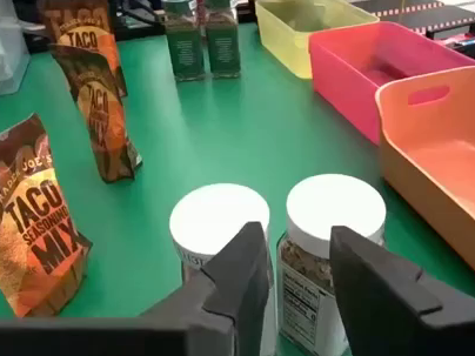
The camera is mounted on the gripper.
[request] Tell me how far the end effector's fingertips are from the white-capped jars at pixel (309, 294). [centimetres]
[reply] 8.9 centimetres.
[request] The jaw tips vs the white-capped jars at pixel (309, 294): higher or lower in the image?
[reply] Higher.
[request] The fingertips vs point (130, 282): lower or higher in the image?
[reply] Higher.
